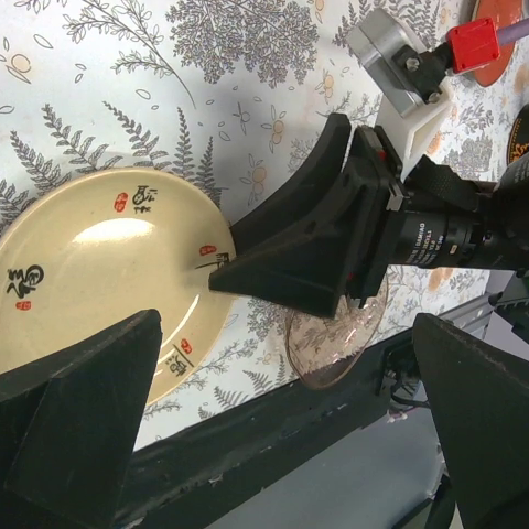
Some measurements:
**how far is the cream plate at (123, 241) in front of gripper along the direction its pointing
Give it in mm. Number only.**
88

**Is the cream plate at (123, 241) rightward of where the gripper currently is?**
no

